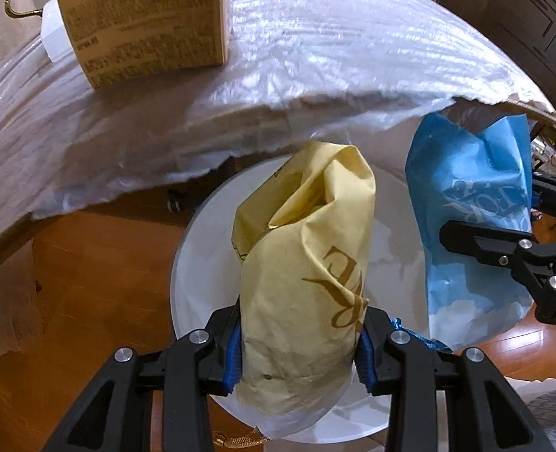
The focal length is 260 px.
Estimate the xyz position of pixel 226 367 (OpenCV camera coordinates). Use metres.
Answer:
(-0.016, 0.042, 0.069)

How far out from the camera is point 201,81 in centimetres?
7.0

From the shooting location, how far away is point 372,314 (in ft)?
0.295

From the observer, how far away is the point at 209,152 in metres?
0.067

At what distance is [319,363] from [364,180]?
2.49 inches

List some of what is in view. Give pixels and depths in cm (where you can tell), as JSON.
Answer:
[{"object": "round white bin", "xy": [191, 264]}, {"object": "crumpled yellow bag", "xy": [309, 272], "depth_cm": 7.2}, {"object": "blue bag", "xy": [447, 171]}]

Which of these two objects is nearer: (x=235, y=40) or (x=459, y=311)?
(x=235, y=40)

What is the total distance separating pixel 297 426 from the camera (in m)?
0.090

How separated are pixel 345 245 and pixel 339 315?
0.022 m

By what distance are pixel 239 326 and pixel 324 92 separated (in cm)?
8.4

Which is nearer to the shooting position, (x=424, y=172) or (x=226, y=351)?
(x=226, y=351)

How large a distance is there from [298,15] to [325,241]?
0.118 metres

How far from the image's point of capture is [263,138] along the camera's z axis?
71 mm

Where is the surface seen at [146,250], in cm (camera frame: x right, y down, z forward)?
(-57.5, 10.4, 102.3)

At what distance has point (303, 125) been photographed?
0.074 meters

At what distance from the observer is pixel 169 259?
1011mm

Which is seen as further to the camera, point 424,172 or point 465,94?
point 424,172

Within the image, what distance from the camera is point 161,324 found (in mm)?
890
